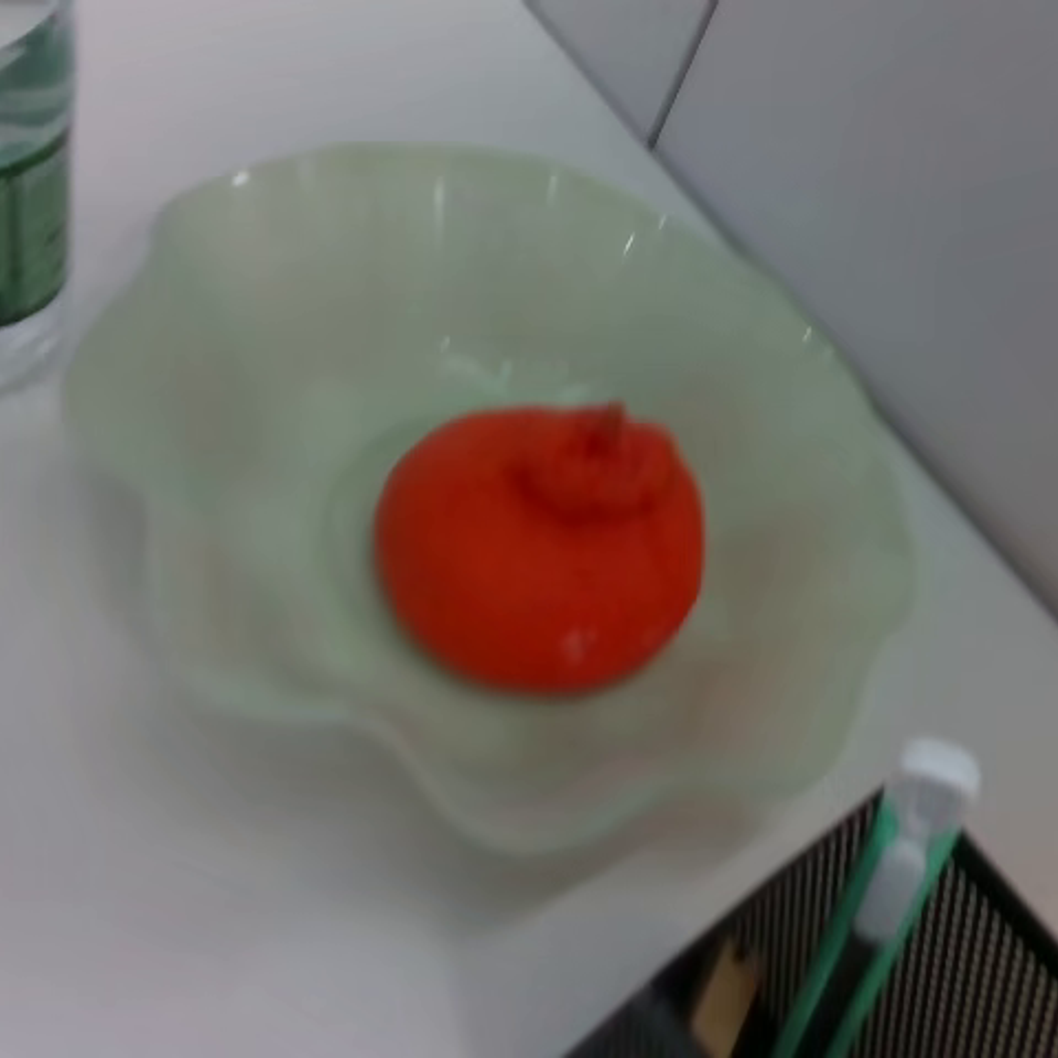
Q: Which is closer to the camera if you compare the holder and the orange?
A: holder
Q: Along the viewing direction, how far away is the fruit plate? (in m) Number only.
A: 0.36
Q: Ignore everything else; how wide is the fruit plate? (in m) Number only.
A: 0.22
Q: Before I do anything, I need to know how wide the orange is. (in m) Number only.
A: 0.09
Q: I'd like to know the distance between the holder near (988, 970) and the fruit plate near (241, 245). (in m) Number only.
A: 0.26
